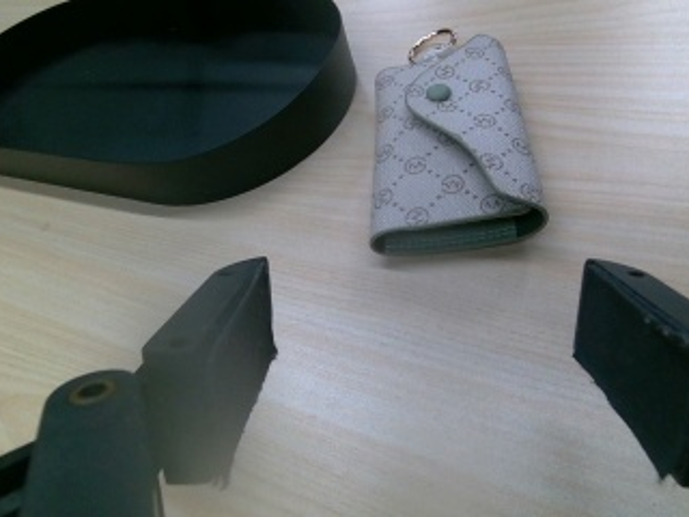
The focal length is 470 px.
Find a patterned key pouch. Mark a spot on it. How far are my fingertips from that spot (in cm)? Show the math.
Where the fingertips would meet: pixel (419, 285), depth: about 11.2 cm
Patterned key pouch: pixel (457, 145), depth: about 18.2 cm
Ahead = object depth - fingertip depth = 18.2 - 11.2 = 7.0 cm
Right of the fingertips: about 2.0 cm
Down from the fingertips: about -5.0 cm
Total distance = sqrt(ahead^2 + right^2 + down^2) = sqrt(7.0^2 + 2.0^2 + (-5.0)^2) = 8.8 cm
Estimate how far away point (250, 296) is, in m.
0.086
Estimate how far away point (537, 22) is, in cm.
25.6
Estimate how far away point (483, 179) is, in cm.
17.1
